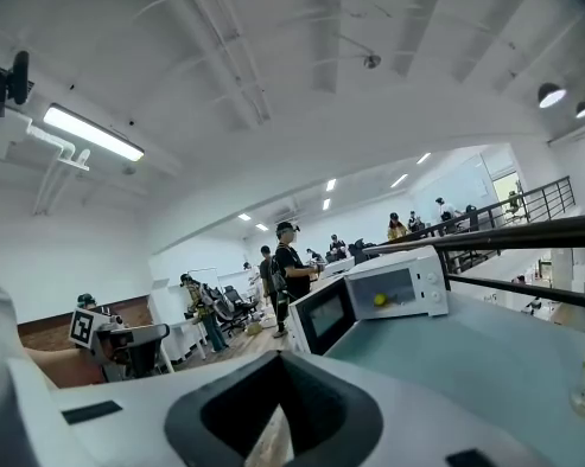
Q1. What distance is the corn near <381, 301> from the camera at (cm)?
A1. Approx. 77.1 cm

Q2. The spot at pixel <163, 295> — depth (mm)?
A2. Approx. 2650 mm

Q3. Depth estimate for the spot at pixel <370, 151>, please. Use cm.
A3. Approx. 243.6 cm

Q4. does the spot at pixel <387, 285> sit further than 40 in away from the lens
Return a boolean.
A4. False

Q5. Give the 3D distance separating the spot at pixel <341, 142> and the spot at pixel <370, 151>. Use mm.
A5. Approx. 442 mm

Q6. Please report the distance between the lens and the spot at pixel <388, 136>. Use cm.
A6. Approx. 244.3 cm

